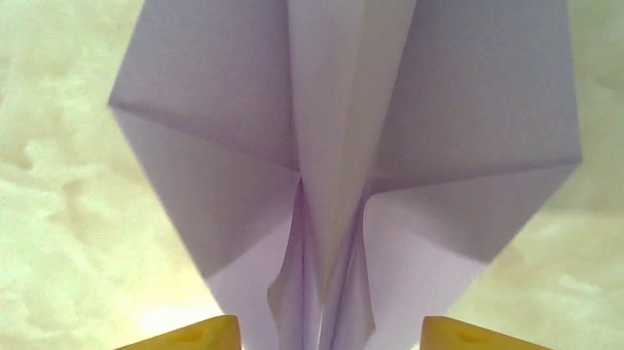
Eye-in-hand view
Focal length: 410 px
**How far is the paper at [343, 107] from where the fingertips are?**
About 2.1 inches.

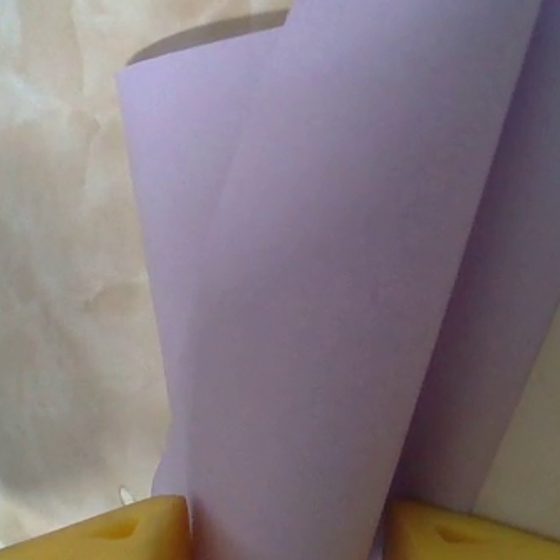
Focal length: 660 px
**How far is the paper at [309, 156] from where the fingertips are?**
About 2.2 inches.

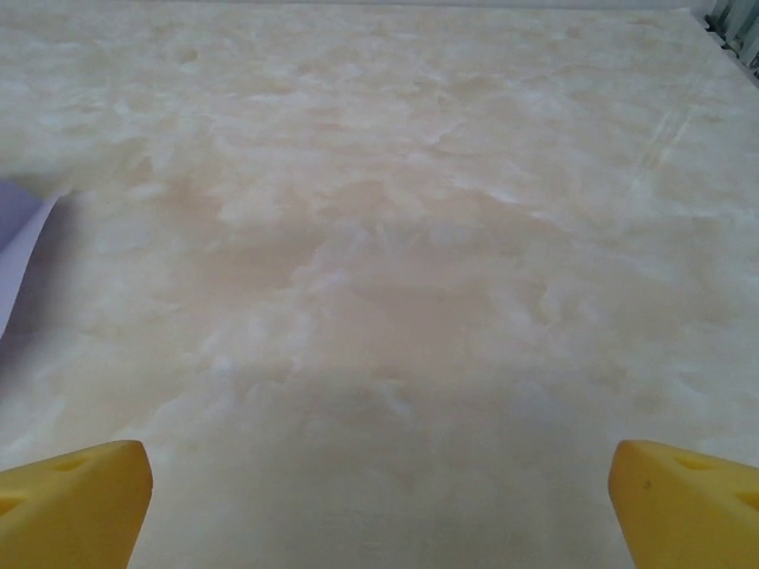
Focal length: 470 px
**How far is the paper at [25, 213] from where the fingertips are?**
About 8.6 inches.

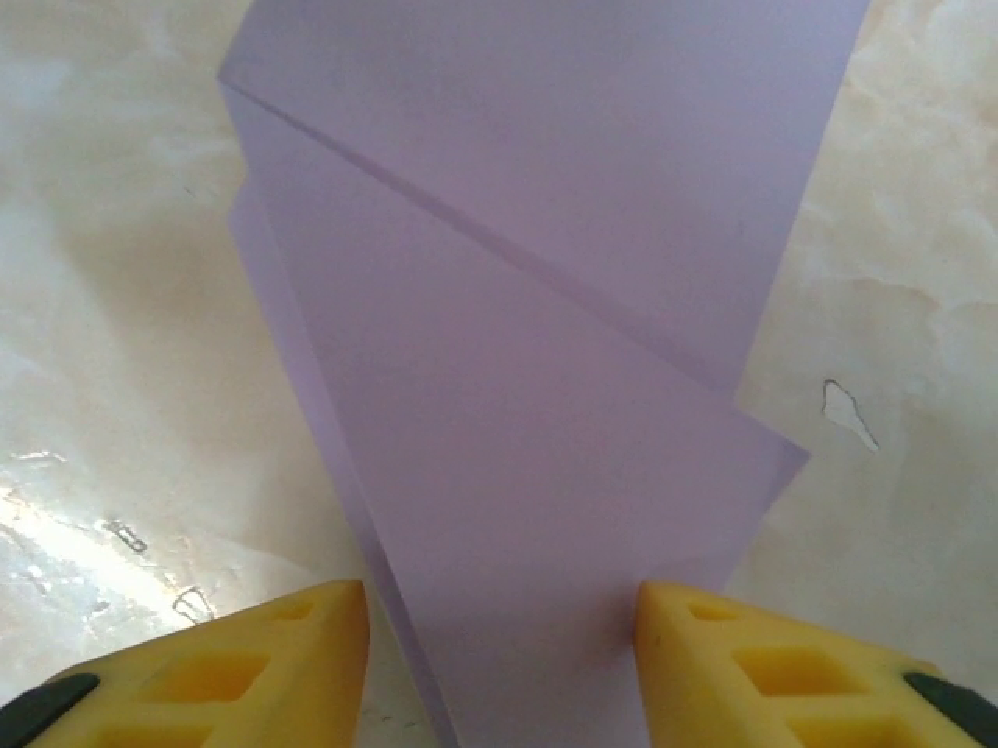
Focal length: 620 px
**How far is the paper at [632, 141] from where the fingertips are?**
About 3.5 inches.

